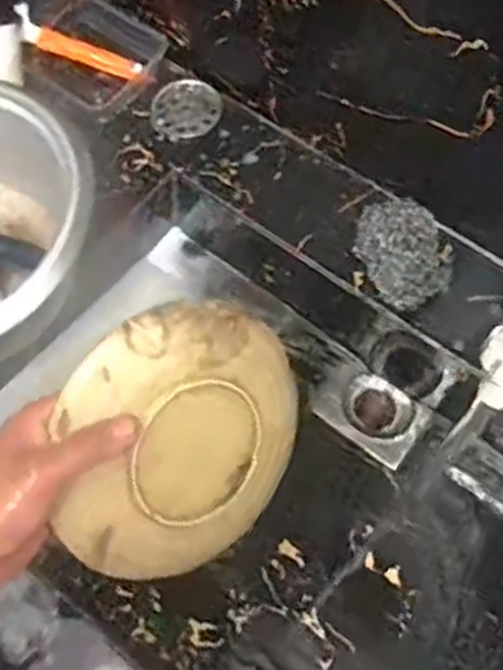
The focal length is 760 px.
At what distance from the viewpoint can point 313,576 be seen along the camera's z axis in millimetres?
676

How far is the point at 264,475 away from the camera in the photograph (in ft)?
1.775

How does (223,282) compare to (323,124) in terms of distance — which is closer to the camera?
(323,124)

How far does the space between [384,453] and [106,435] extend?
0.369m

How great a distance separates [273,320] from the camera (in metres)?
0.784

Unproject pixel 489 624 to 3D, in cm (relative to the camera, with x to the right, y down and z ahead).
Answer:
(19.7, 23.8, 67.6)

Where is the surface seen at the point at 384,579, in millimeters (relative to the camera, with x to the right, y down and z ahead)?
(112, 205, 682)

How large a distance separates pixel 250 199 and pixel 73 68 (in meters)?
0.230

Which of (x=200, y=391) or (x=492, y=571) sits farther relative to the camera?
(x=492, y=571)

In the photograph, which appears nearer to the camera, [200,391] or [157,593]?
[200,391]

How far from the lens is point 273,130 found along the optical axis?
73.9cm

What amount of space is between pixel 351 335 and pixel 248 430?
0.985 ft

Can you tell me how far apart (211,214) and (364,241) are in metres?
0.204

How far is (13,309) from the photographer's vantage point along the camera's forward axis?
1.783 feet

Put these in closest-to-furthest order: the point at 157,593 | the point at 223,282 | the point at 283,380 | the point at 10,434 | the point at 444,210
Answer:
1. the point at 10,434
2. the point at 283,380
3. the point at 157,593
4. the point at 444,210
5. the point at 223,282

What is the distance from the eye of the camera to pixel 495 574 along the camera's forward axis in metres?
0.700

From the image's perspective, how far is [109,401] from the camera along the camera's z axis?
45.7cm

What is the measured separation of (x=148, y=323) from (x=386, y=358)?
378 millimetres

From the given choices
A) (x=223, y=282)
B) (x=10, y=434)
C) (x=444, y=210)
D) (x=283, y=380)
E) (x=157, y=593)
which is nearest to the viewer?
(x=10, y=434)

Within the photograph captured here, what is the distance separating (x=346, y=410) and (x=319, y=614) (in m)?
0.188

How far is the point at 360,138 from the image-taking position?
2.343ft

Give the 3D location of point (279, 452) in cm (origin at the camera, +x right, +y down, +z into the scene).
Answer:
(1.9, 8.1, 55.0)

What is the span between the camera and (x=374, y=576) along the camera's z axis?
0.683m
